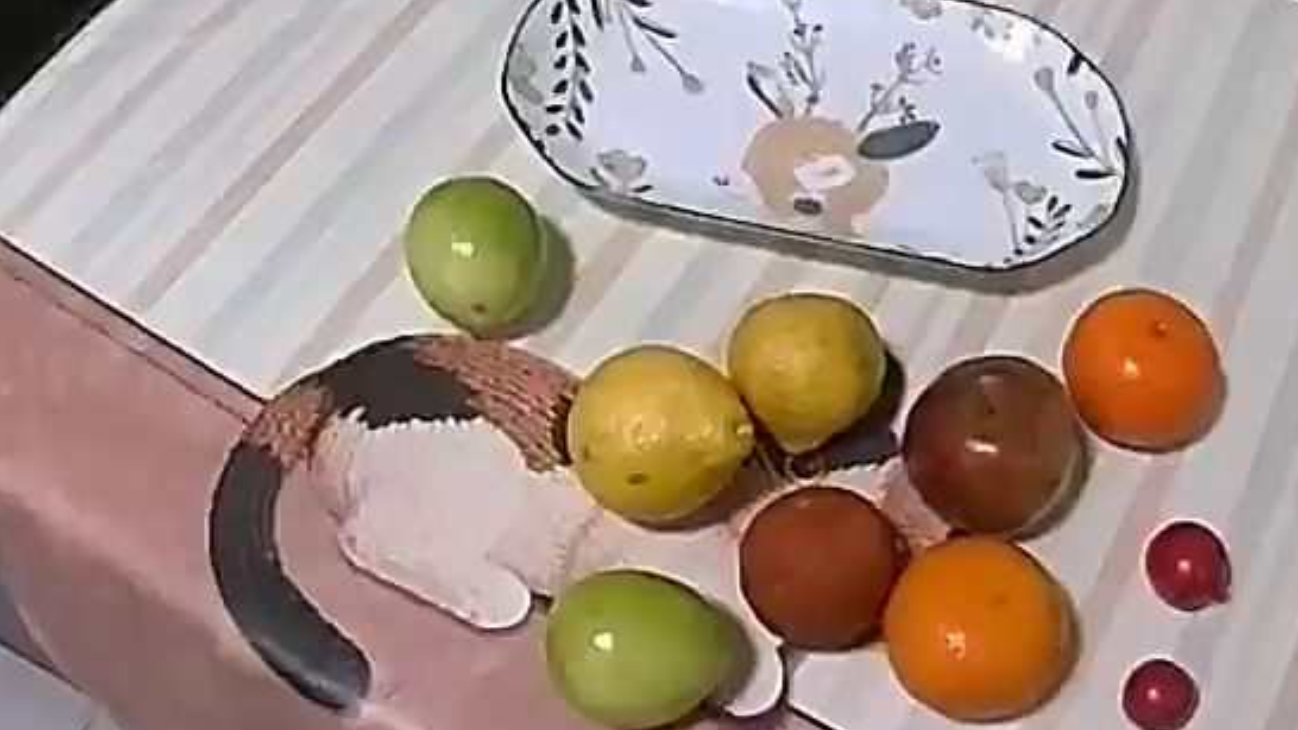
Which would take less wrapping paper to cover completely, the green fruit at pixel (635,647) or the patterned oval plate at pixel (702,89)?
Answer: the green fruit
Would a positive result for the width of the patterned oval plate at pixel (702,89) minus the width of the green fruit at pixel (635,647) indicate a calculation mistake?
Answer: no
